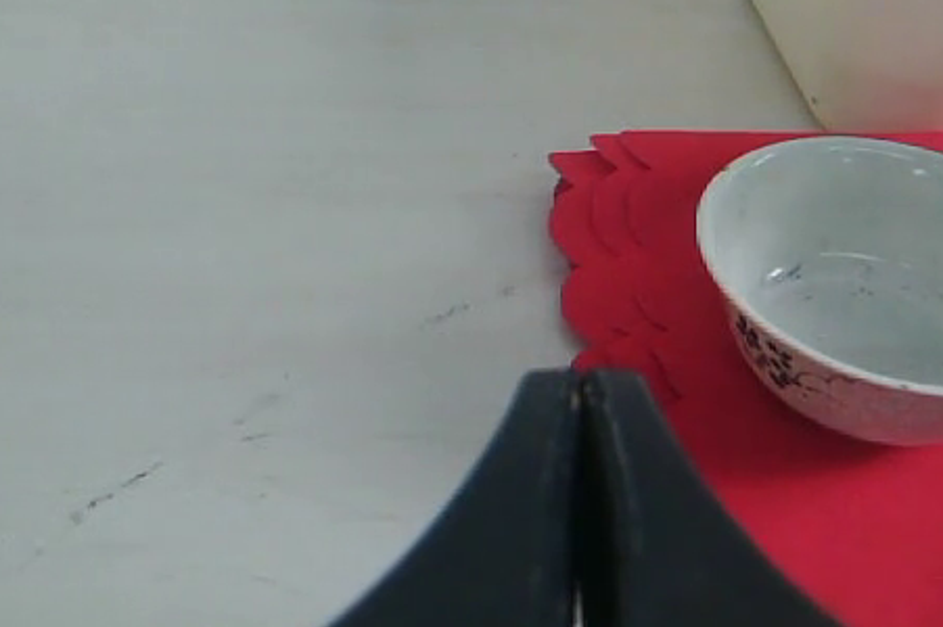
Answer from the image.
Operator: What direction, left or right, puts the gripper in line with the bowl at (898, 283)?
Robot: right
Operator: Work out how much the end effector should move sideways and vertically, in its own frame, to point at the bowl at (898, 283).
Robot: 11.3 cm to the right; 9.7 cm down
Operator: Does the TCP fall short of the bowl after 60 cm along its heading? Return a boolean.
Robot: False
